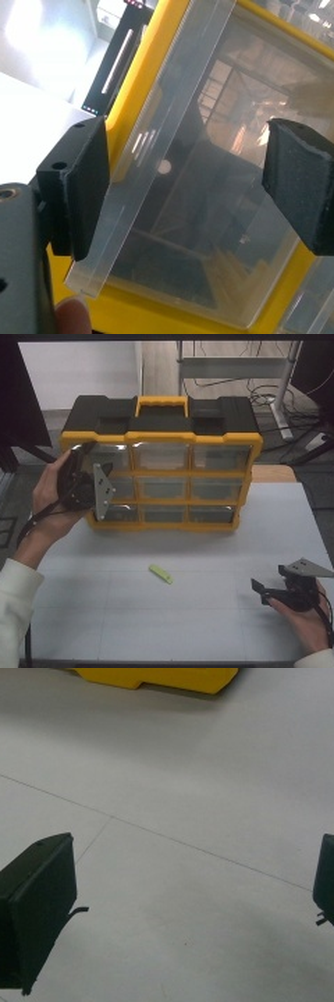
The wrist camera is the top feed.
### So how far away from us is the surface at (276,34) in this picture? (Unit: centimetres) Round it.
Looks like 11 cm.

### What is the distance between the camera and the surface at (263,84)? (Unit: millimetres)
Estimated at 116 mm.

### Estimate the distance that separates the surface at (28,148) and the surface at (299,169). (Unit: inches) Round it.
About 61 in, straight-line.

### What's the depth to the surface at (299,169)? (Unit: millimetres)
Roughly 87 mm.

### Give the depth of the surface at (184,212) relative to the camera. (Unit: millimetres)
Close to 121 mm.

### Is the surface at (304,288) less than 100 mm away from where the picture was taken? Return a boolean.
false

